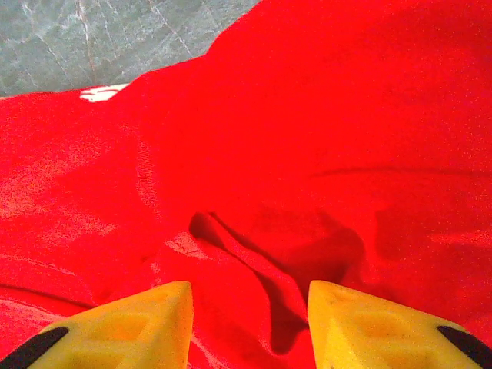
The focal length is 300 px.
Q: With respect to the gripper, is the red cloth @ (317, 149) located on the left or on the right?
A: right
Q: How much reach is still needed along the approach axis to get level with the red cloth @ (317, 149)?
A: 1.3 inches
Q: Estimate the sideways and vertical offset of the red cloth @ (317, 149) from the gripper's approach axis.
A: right: 0.9 inches, up: 1.4 inches
